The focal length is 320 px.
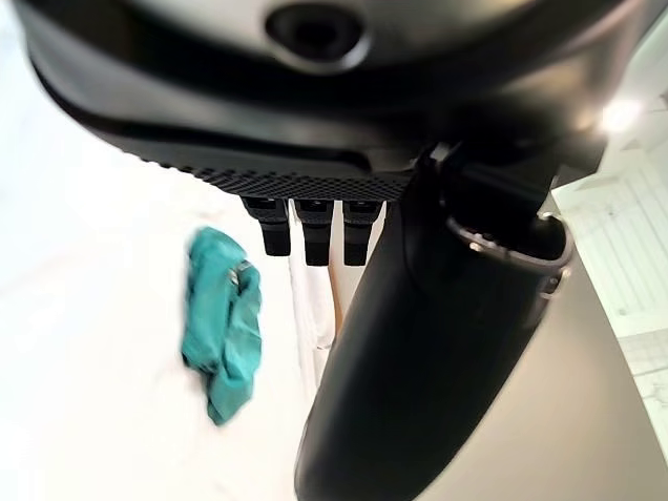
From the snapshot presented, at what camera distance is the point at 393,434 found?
0.081 metres

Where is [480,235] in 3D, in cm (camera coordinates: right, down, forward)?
(3.0, -0.3, 6.5)

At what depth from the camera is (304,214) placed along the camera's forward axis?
135 mm

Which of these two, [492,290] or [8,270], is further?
[8,270]

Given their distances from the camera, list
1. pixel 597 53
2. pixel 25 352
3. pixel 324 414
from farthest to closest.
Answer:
pixel 25 352 → pixel 324 414 → pixel 597 53

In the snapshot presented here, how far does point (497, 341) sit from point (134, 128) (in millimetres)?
83

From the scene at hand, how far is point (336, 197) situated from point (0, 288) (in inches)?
10.63

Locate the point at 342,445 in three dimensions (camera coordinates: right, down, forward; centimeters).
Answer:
(0.3, 5.6, 8.9)

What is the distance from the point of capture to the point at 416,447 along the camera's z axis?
0.261 feet

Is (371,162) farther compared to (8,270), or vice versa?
(8,270)

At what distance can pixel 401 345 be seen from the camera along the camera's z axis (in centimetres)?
7.4

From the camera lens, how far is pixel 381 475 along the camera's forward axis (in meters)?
0.085

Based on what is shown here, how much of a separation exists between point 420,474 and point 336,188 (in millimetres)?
80

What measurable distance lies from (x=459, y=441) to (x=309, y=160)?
7.7 centimetres

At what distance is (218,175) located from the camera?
0.251ft

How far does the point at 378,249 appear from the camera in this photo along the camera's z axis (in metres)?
0.082

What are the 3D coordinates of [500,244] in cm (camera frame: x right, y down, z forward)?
(3.5, -0.1, 6.5)

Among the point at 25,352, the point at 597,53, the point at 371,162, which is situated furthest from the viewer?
the point at 25,352

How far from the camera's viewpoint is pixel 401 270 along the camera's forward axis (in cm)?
7.2

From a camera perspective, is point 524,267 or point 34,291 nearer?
point 524,267

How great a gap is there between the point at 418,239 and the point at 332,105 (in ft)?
0.108

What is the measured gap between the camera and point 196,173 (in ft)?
0.246

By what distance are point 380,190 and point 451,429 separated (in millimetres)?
62
